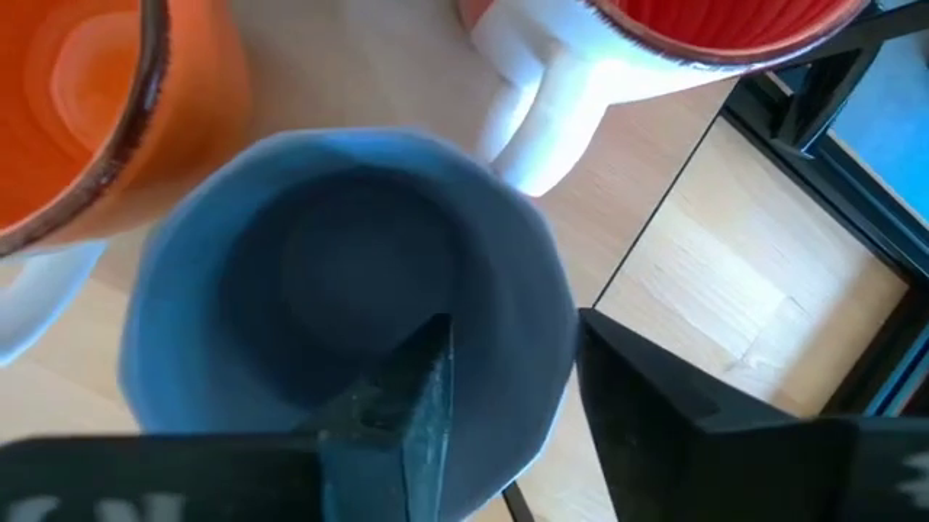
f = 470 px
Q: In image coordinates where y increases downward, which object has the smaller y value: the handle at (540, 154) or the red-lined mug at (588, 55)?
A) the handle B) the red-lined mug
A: B
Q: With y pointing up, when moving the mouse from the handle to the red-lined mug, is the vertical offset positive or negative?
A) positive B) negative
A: A
